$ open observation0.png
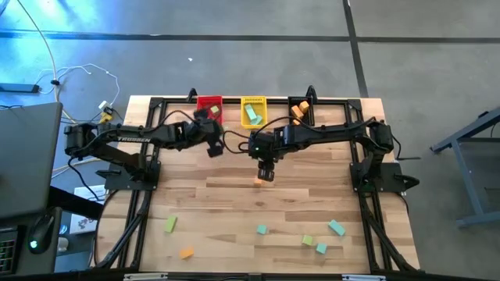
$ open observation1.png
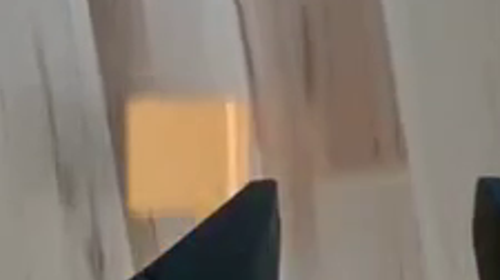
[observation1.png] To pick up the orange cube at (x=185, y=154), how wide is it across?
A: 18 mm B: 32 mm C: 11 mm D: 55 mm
B
